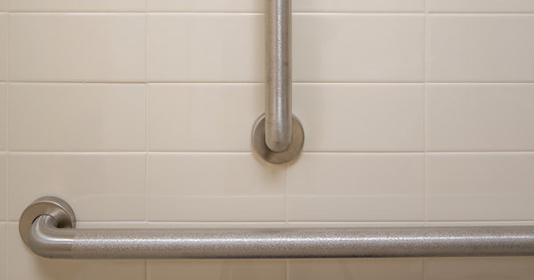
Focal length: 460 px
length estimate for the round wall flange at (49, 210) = 7.8cm
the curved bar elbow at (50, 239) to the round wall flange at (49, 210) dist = 6.6cm
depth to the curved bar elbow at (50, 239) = 61.2cm
